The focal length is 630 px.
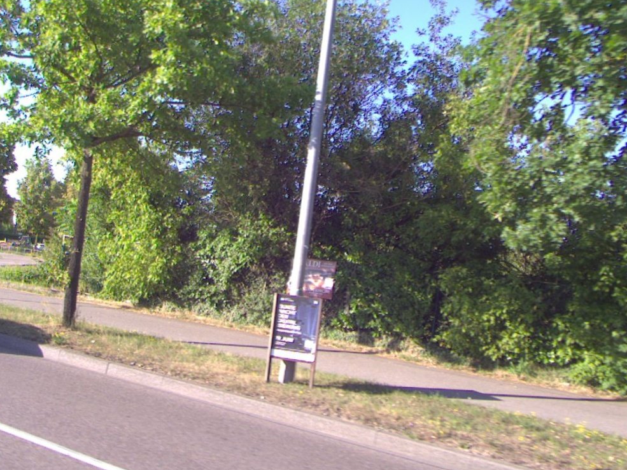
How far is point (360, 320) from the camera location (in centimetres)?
1393

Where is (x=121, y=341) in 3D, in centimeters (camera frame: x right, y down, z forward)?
(-339, 180, 1071)

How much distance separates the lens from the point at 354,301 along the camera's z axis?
46.3ft

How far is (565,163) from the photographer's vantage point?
969cm

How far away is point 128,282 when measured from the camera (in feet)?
54.1

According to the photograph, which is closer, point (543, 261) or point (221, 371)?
point (221, 371)

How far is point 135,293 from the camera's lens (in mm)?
16551

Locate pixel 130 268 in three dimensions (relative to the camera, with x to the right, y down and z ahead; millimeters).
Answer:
(-4968, 870, 16591)

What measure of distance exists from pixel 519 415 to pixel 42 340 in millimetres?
7192

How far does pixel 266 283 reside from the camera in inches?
601

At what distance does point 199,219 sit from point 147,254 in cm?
279

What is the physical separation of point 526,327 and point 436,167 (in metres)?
3.39

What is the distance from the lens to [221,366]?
9615 millimetres

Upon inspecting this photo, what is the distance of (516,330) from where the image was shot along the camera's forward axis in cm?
1208

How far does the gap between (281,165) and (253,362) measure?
20.3 feet

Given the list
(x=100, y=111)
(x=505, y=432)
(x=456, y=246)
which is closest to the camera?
(x=505, y=432)

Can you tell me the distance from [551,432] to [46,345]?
7182 millimetres

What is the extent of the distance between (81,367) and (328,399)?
3.62m

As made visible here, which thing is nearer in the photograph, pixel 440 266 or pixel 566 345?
pixel 566 345

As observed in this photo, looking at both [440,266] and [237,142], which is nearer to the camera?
[237,142]

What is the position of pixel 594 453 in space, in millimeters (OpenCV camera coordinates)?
(3080, 2333, 7117)

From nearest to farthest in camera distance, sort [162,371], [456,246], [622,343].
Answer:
[162,371], [622,343], [456,246]

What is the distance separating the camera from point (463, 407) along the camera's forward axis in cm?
884
